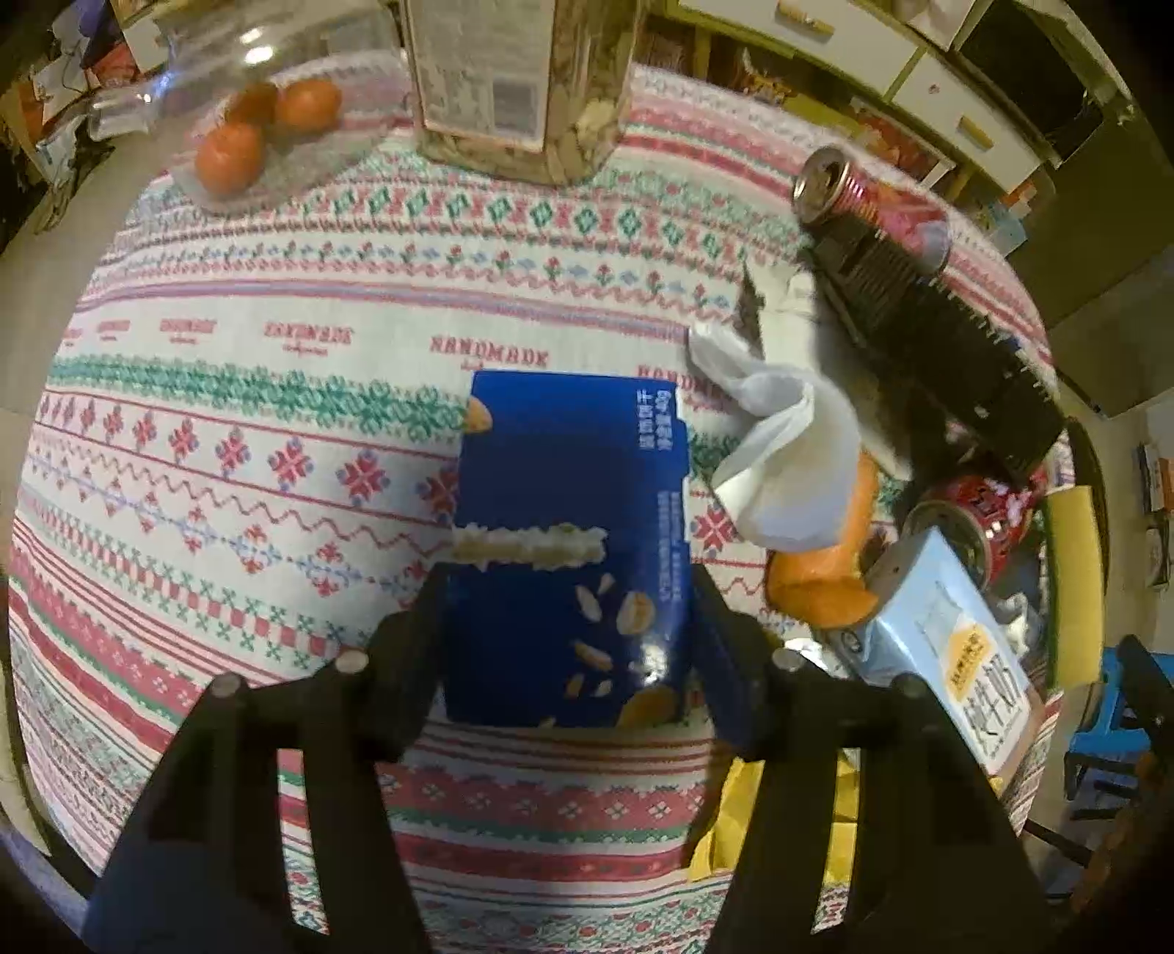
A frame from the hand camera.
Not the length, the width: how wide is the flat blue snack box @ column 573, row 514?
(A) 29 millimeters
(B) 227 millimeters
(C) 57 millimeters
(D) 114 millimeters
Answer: C
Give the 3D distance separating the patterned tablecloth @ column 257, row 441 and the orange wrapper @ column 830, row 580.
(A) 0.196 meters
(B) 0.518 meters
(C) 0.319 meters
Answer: A
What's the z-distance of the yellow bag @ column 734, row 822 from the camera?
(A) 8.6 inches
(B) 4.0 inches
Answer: B
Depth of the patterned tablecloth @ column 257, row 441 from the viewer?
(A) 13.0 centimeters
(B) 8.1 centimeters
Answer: A
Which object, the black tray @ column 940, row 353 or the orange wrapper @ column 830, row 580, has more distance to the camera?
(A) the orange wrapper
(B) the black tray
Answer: A
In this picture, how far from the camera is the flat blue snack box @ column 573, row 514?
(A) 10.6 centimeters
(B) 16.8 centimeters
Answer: A
